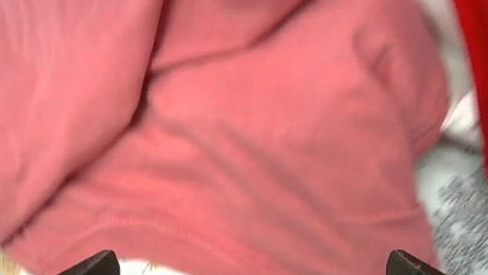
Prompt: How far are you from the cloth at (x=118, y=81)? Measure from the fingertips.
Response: About 6.8 inches.

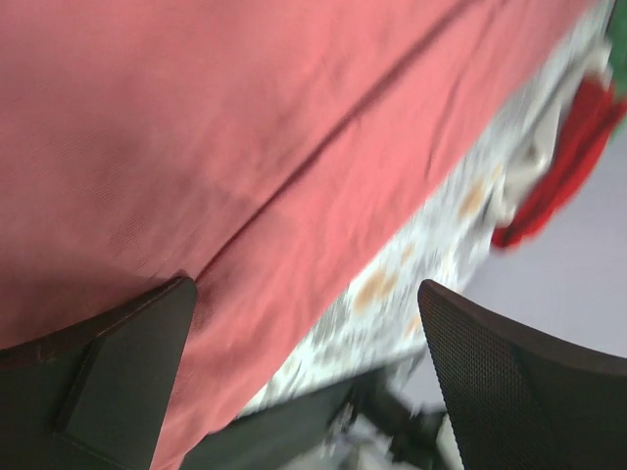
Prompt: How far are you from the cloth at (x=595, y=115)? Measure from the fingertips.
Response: About 16.9 inches.

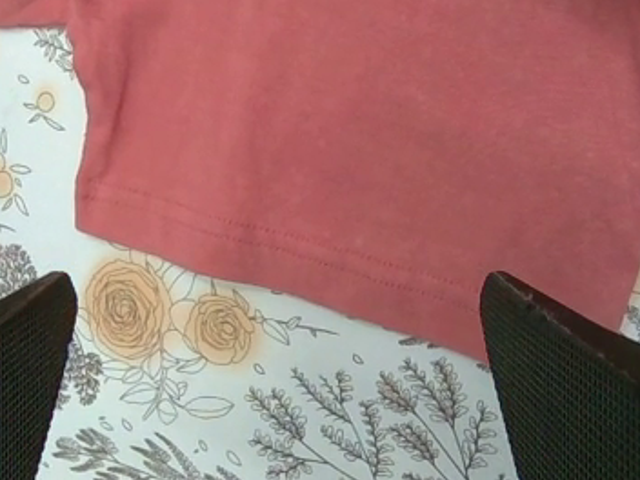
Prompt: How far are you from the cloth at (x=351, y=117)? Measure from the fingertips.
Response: About 3.8 inches.

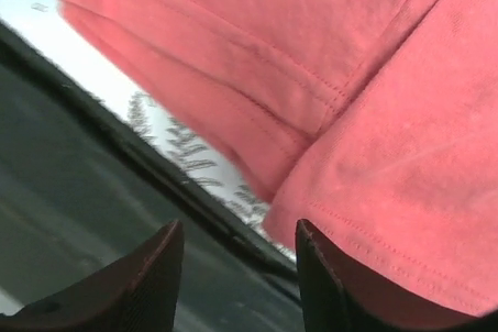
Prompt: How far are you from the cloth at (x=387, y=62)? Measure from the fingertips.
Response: About 3.1 inches.

